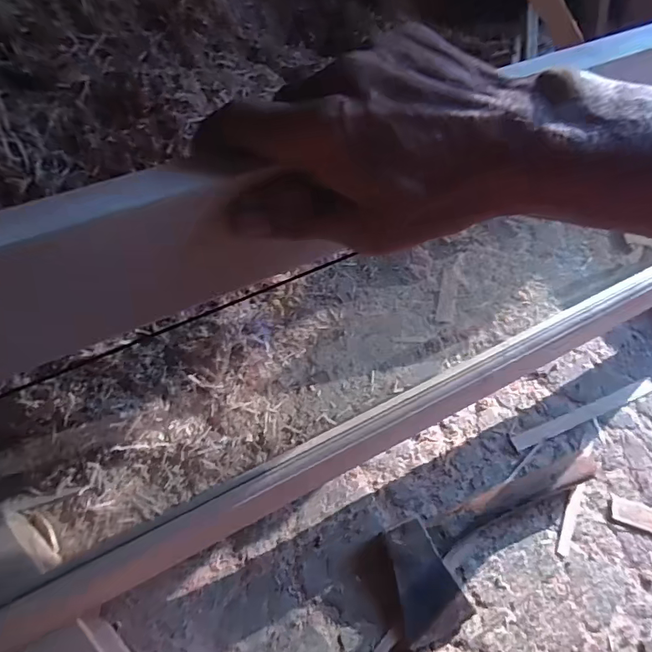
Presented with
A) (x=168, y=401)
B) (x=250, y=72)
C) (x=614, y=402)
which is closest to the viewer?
(x=168, y=401)

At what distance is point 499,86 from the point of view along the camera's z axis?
18.0 cm

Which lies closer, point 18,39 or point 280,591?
point 280,591

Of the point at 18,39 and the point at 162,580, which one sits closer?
the point at 162,580

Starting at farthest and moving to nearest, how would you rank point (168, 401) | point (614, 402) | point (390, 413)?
point (614, 402) > point (168, 401) > point (390, 413)

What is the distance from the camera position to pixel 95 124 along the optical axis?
57.5 centimetres

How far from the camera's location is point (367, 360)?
624 mm

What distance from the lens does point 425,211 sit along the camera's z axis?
0.598 ft

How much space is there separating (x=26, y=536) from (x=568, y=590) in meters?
0.592

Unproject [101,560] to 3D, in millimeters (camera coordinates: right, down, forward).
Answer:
(-200, 210, 399)

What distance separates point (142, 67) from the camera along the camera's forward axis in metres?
0.590

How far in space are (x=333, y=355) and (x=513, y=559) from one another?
1.081ft

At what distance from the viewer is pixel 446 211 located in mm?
182

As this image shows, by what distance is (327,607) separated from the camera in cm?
48.0

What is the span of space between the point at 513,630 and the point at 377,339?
37.5 cm

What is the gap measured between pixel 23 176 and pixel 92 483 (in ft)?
1.211

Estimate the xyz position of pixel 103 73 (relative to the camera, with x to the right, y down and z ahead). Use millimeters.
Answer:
(-299, -340, 603)

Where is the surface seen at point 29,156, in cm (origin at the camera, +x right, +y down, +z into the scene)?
(-35.3, -20.2, 53.5)

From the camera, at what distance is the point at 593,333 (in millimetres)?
558

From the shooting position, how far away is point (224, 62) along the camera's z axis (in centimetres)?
67.8

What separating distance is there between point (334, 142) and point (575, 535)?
0.555 metres

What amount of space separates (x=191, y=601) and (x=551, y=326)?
504mm

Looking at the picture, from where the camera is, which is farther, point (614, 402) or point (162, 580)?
point (614, 402)
